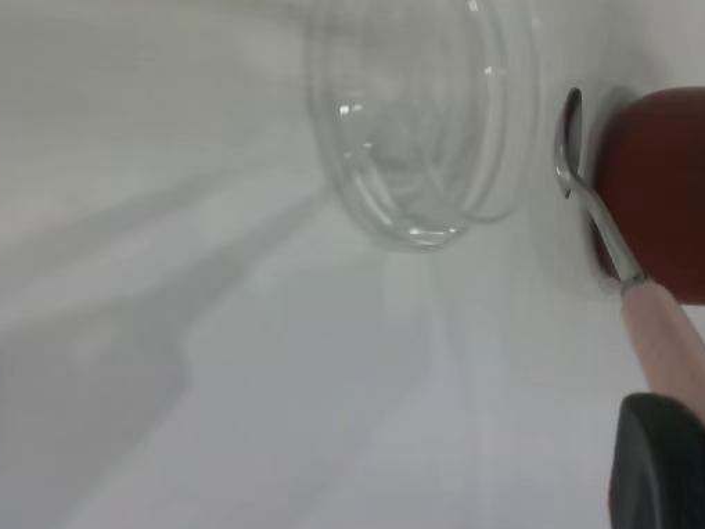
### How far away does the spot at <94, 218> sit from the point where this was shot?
0.163 m

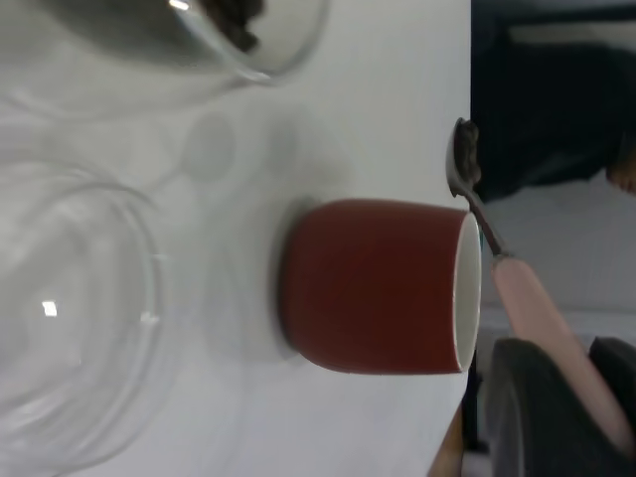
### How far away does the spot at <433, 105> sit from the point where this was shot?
0.616 m

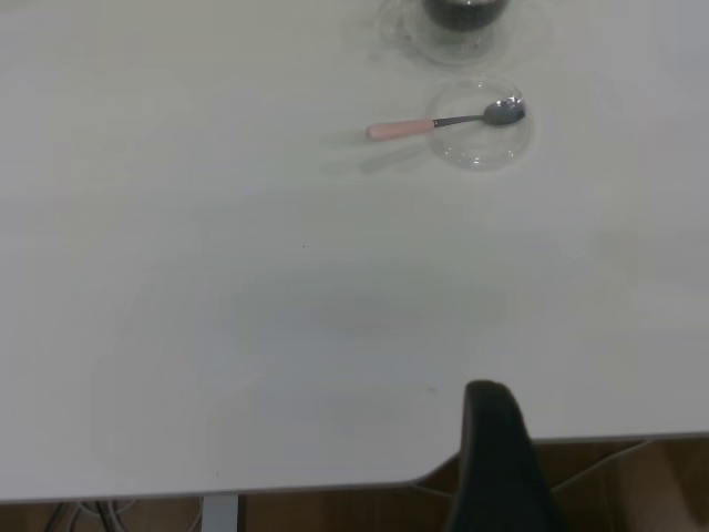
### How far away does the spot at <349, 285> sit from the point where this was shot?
0.508 m

